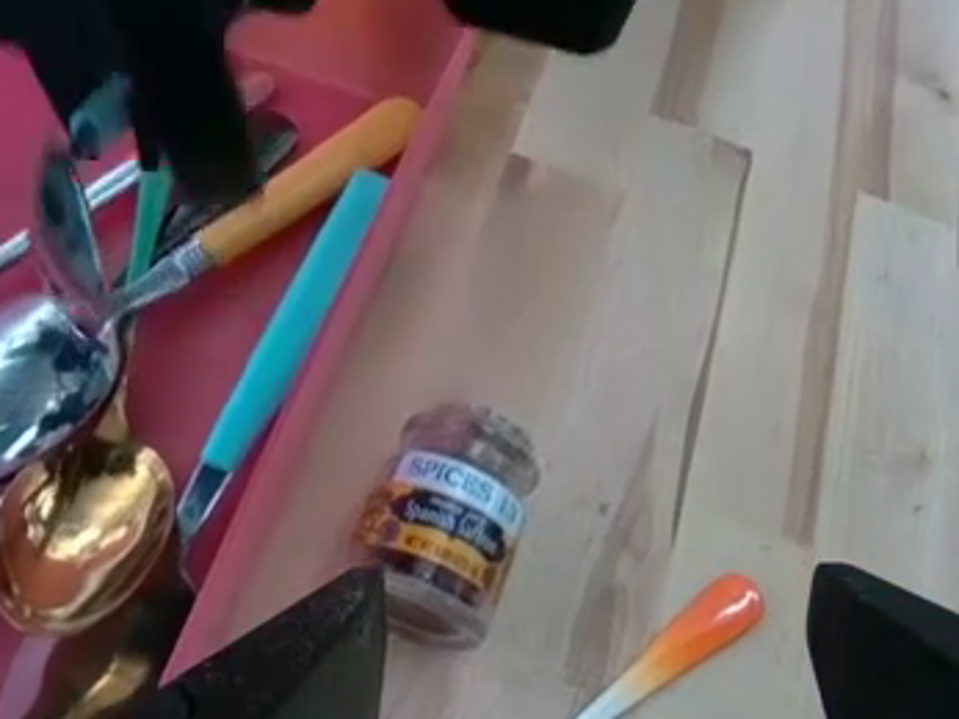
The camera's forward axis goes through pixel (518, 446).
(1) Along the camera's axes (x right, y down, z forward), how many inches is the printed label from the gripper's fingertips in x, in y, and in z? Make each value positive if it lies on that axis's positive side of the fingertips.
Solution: [-1.1, -0.1, 4.2]
